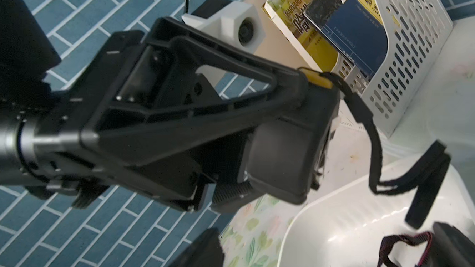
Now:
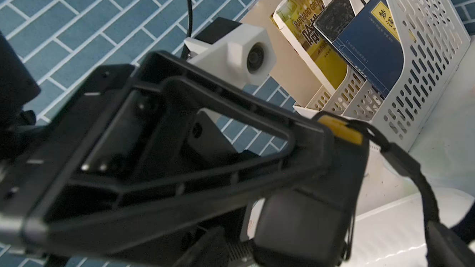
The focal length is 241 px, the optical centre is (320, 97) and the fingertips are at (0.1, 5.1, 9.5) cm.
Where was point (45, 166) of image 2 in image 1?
[85, 101]
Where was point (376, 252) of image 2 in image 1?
[363, 218]
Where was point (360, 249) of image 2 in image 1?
[349, 216]
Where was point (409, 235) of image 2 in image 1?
[392, 200]
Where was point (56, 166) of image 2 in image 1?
[95, 98]
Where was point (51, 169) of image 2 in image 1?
[92, 100]
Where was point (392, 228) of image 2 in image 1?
[375, 197]
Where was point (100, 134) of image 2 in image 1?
[127, 75]
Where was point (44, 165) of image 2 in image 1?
[84, 101]
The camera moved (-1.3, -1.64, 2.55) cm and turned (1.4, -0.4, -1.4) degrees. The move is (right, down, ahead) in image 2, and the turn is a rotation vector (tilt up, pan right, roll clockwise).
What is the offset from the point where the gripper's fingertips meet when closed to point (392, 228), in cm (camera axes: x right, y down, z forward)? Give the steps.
In image 1: (375, 197)
Lens distortion: small
With the camera's turn undone = (375, 197) rotated by (-1.4, 0.4, 1.4) degrees = (375, 205)
Disparity in y = 205 - 228 = -23 px
Pixels from centre = 205 - 97 = 108 px
Depth = (focal length * move down - pixels from centre * move ahead) / disparity = (241 * (-1.64) - 108 * 2.55) / (-23) = (-395.24 - 275.4) / (-23) = -670.64 / (-23) = 29.2 cm
Right of the camera ~ 8.7 cm
Down from the camera ~ 14.9 cm
Offset = (right, down, depth) - fingertips = (8.7, 14.9, 29.2) - (0.1, 5.1, 9.5) = (8.6, 9.8, 19.7) cm
Between the fingers? no
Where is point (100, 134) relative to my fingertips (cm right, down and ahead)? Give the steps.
In image 1: (127, 75)
Lens distortion: small, but non-square pixels can throw off triangulation
Depth by eye ~ 8.6 cm
Right of the camera = (x - centre x) * depth / focal length = (100 - 320) * 8.6 / 241 = -7.9 cm
Down from the camera = (y - centre y) * depth / focal length = (134 - 97) * 8.6 / 241 = 1.3 cm
Offset = (right, down, depth) - fingertips = (-7.9, 1.3, 8.6) - (0.1, 5.1, 9.5) = (-8.0, -3.8, -0.9) cm
Between the fingers? no
